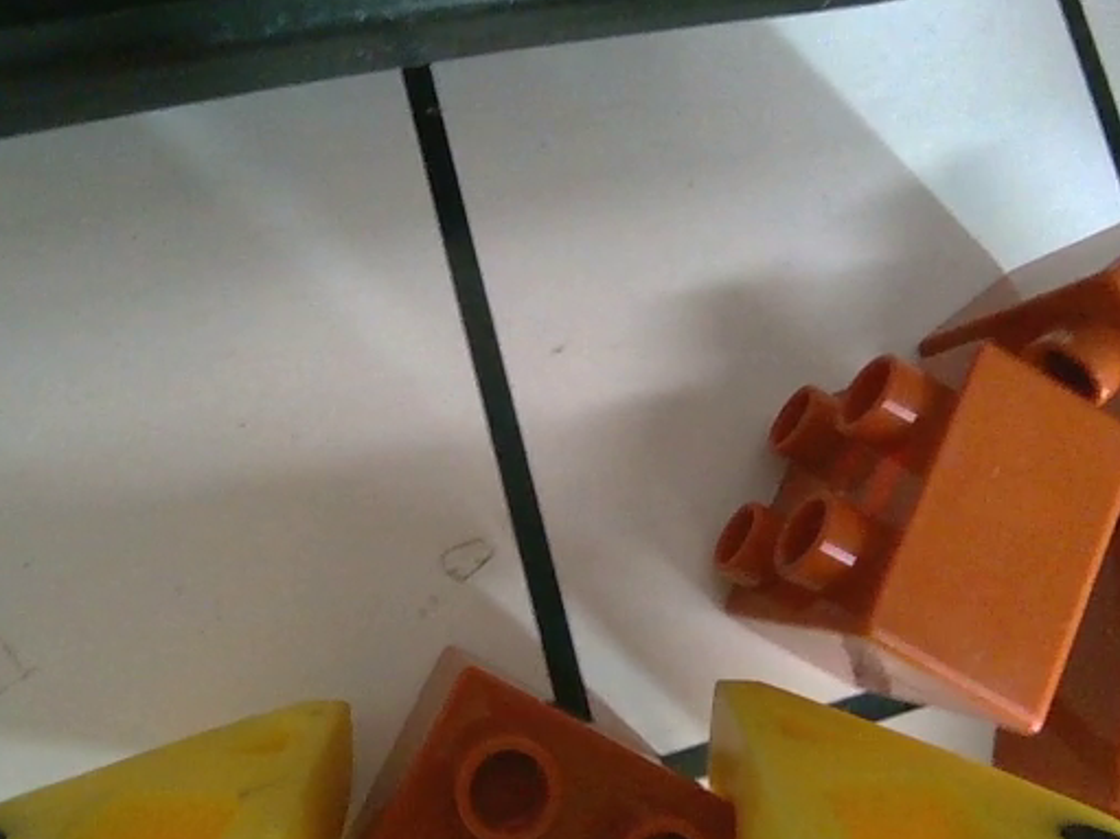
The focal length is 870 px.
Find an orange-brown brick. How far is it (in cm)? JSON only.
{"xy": [923, 553], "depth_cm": 7.9}
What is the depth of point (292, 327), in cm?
10.4
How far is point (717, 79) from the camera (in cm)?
11.8
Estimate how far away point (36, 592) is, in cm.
9.5
